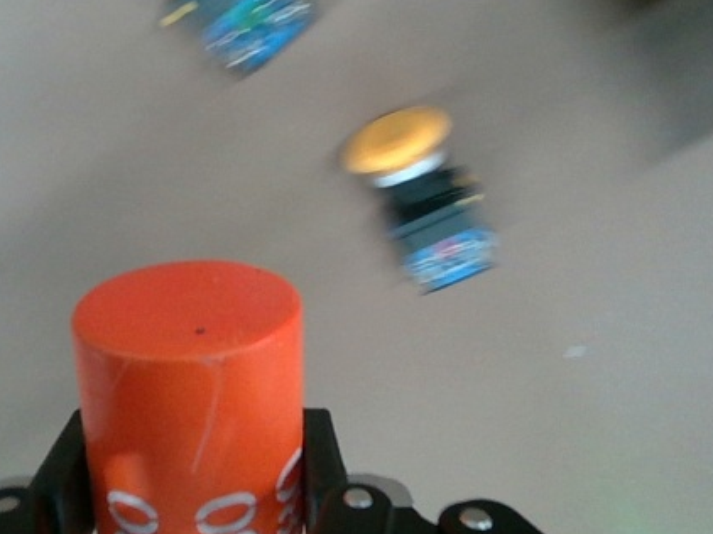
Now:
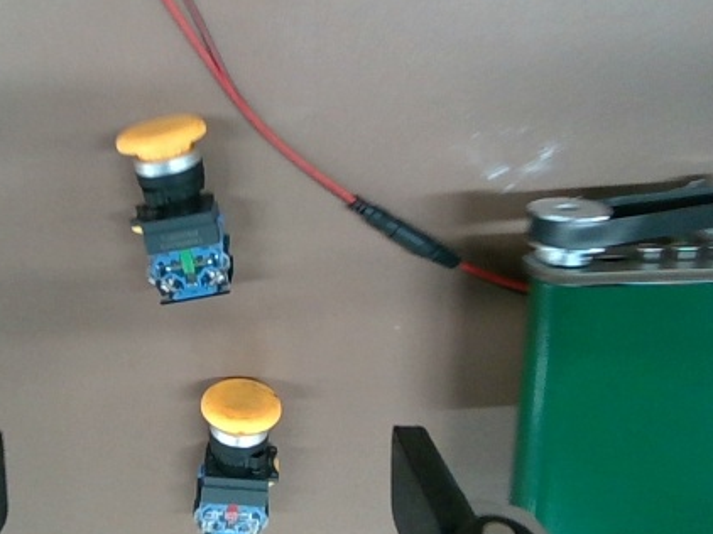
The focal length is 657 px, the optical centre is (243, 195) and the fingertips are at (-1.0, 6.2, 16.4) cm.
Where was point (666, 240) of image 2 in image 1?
out of view
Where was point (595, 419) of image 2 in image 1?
out of view
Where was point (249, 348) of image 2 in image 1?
[376, 78]
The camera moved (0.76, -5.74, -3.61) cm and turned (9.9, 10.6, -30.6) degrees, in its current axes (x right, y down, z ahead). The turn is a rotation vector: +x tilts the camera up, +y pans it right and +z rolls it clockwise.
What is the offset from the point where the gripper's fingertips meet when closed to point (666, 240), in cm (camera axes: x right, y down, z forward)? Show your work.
In image 1: out of view, so can't triangulate
Estimated depth ~ 26.1 cm
Right of the camera ~ 17.0 cm
Down from the camera ~ 1.8 cm
Offset = (right, down, depth) - fingertips = (17.0, 1.8, 26.1) - (-1.0, 6.2, 16.4) = (18.0, -4.4, 9.7) cm
Is that point where the fingertips would close? no
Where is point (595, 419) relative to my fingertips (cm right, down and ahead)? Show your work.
In image 1: out of view, so can't triangulate
Estimated depth ~ 26.6 cm
Right of the camera ~ 14.4 cm
Down from the camera ~ 9.2 cm
Offset = (right, down, depth) - fingertips = (14.4, 9.2, 26.6) - (-1.0, 6.2, 16.4) = (15.4, 3.0, 10.2) cm
Is that point where the fingertips would close? no
